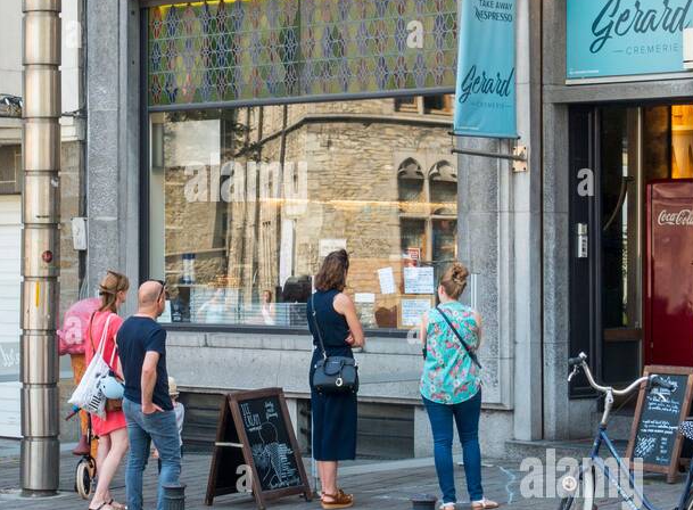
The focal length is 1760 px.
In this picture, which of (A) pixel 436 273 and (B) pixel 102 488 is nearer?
(B) pixel 102 488

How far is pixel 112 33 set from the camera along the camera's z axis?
19.2 m

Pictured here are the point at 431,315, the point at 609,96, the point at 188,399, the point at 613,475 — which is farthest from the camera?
the point at 188,399

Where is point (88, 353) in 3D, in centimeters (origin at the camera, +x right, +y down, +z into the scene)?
(-215, 82, 1457)

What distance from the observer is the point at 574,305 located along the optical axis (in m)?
16.6

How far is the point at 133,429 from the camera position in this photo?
42.4 feet

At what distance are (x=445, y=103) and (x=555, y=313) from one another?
7.69ft

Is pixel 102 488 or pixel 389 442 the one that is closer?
pixel 102 488

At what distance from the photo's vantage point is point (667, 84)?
1570cm

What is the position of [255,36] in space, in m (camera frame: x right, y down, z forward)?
(-0.96, -2.29, 18.41)

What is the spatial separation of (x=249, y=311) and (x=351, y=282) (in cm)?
139

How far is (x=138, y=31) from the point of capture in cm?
1933

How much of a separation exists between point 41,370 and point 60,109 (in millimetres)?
3051

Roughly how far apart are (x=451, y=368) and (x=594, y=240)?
402cm

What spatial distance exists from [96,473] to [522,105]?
16.7 ft

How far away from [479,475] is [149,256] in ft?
22.9

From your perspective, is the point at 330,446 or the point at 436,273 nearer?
the point at 330,446

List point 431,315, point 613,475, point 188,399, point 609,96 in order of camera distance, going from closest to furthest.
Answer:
1. point 613,475
2. point 431,315
3. point 609,96
4. point 188,399

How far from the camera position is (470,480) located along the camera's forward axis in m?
13.5

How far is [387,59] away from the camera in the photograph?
17.4 metres

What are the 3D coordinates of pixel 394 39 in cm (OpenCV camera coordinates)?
(47, -213, 1736)

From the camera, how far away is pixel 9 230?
20369 mm

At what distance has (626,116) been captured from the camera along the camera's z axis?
17075 mm
